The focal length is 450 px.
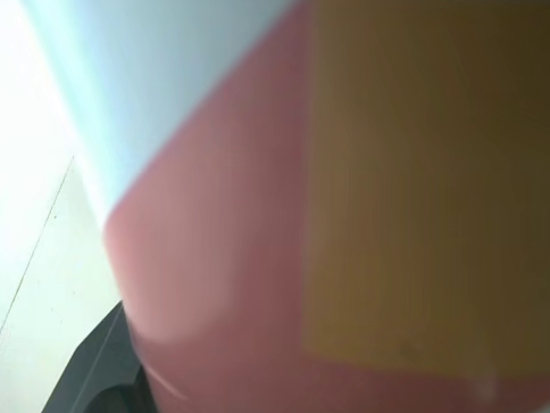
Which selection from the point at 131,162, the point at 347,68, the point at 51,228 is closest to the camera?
the point at 347,68

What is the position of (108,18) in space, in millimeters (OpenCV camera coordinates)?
(-24, -27, 67)

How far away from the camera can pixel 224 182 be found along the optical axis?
5.7 centimetres

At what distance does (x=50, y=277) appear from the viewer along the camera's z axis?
16.9 cm

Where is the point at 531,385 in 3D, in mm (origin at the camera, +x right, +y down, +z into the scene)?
(37, 26, 62)

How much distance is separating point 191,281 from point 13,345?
0.447 feet

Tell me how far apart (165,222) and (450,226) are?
0.04 m

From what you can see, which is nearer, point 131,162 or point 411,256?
point 411,256

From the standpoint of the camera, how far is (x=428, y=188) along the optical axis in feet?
0.17

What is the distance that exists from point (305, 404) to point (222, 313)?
1.7 centimetres

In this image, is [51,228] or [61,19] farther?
[51,228]

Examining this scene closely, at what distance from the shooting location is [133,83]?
6.7cm

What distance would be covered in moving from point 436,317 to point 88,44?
65 millimetres

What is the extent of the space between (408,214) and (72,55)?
61 mm

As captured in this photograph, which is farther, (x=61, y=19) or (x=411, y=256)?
(x=61, y=19)

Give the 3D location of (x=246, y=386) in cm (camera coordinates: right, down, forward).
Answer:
(-0.4, 2.5, 6.1)

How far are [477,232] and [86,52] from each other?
64 millimetres

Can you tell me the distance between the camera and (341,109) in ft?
0.17

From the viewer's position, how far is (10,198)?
0.615 feet

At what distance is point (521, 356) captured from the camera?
0.196 feet

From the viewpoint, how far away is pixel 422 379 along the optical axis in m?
0.06

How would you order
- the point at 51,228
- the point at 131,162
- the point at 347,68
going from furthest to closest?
1. the point at 51,228
2. the point at 131,162
3. the point at 347,68

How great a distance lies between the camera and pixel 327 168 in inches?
2.07
